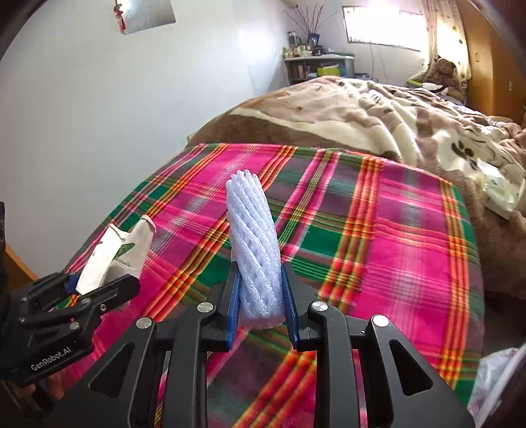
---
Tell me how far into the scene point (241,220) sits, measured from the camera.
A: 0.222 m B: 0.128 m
B
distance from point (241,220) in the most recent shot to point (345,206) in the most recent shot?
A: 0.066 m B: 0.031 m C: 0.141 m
C
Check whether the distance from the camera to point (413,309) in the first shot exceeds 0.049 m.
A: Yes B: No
A
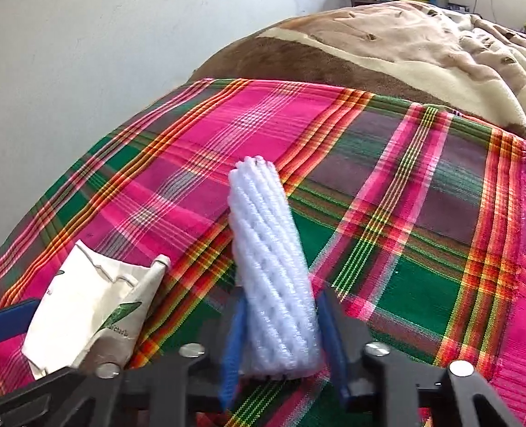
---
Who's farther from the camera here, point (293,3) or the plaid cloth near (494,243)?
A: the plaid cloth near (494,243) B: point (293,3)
B
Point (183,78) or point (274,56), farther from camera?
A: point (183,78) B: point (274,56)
A
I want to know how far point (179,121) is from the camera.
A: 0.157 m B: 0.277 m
B
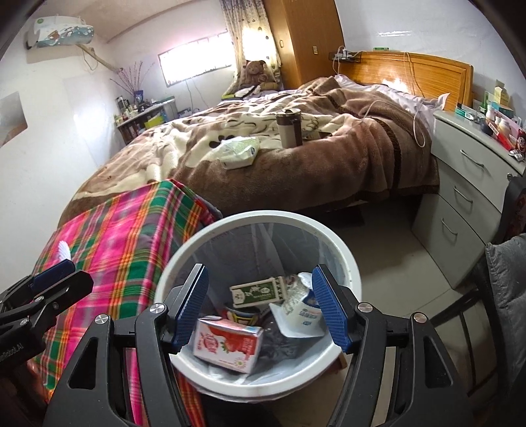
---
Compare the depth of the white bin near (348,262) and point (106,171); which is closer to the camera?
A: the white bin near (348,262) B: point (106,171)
A
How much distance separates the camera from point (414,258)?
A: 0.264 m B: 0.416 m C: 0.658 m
C
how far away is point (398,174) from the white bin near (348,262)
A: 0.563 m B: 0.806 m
A
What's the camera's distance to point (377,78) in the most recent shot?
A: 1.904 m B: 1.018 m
B
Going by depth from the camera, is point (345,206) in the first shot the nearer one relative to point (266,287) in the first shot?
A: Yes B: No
B
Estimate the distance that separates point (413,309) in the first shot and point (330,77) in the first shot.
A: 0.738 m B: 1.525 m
B
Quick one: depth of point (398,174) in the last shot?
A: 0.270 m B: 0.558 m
B
